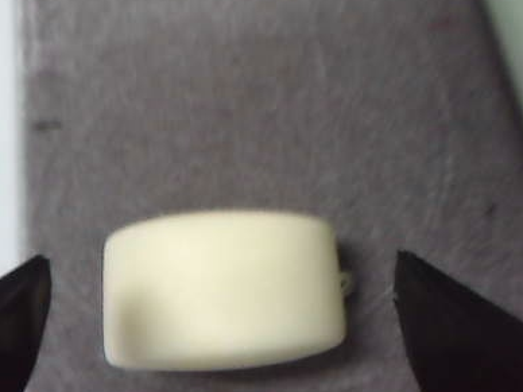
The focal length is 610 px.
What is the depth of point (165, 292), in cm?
14.4
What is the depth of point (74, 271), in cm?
17.9
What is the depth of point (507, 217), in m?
0.184
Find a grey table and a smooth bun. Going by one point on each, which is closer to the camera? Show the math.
Grey table: at (252, 8), depth ~ 21.0 cm
Smooth bun: at (223, 290), depth ~ 14.2 cm
Depths: 14.2 < 21.0
Closer: smooth bun
